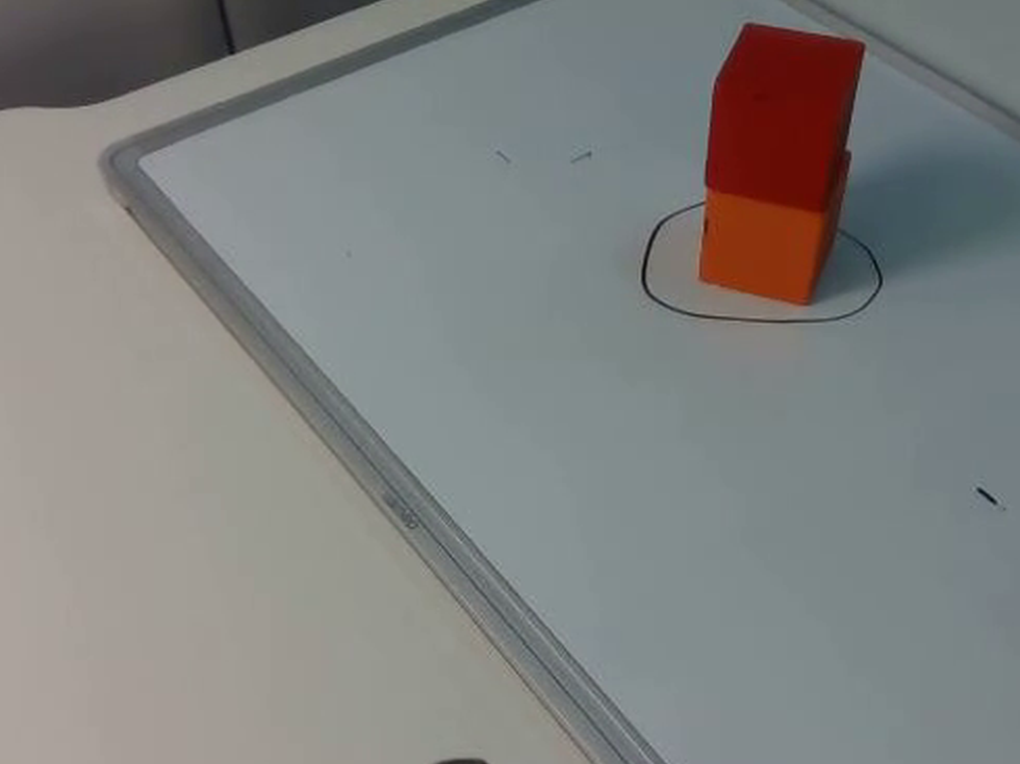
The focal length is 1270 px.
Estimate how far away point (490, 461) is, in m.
0.513
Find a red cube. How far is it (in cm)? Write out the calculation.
Position in the image: (783, 107)
Edge pixels: (763, 199), (797, 31)
Size in the image = √((797 - 763)² + (199 - 31)²) = 171 px
True size ≈ 6.7 cm
Distance = focal length × true size / size in the image = 1270 × 6.7 / 171 = 49.8 cm
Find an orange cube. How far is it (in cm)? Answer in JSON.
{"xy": [773, 244], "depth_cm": 54.5}
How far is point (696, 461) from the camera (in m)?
0.509
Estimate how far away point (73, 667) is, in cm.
45.8
